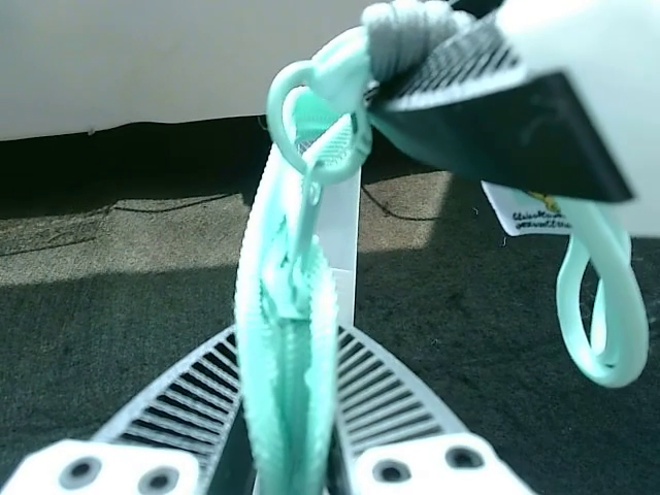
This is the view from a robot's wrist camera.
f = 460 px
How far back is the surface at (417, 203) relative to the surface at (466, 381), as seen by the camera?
Roughly 10.6 centimetres farther from the camera.
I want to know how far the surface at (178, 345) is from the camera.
Around 34.0 centimetres.
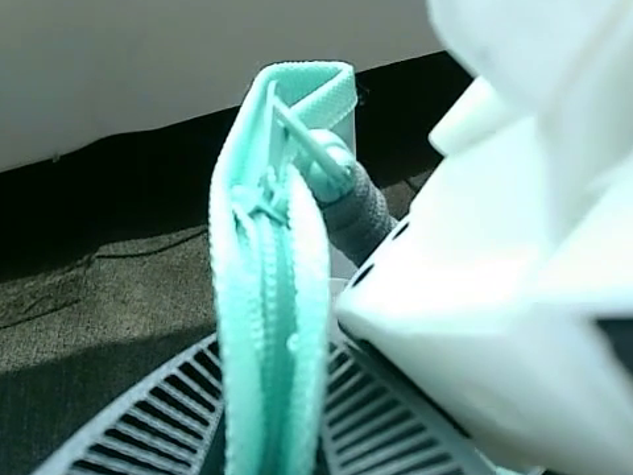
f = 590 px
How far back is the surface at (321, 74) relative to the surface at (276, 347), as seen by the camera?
Roughly 3.6 centimetres farther from the camera.
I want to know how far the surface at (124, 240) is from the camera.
Around 45.4 centimetres.
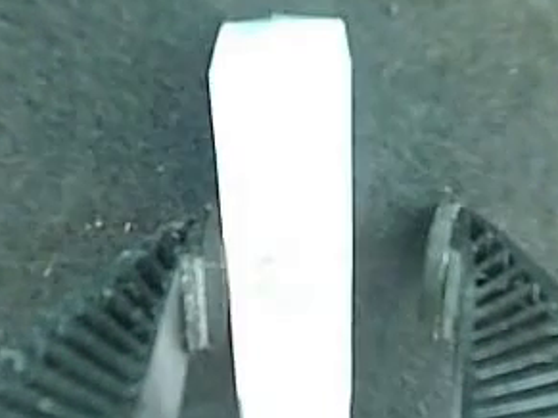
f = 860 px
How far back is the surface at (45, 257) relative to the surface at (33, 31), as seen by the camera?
Roughly 2.2 centimetres farther from the camera.
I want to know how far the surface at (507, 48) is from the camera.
Around 11.6 centimetres.
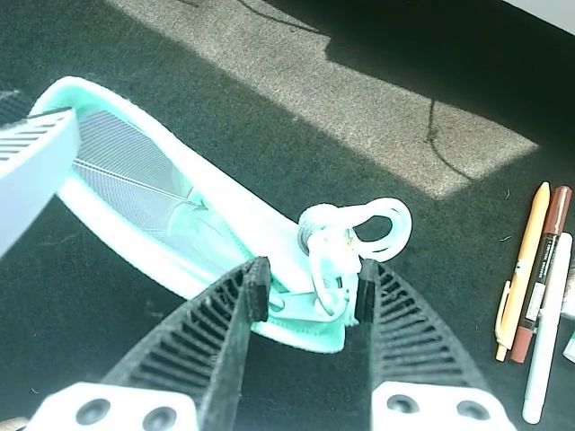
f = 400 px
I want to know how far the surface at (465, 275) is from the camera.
Around 30.8 centimetres.
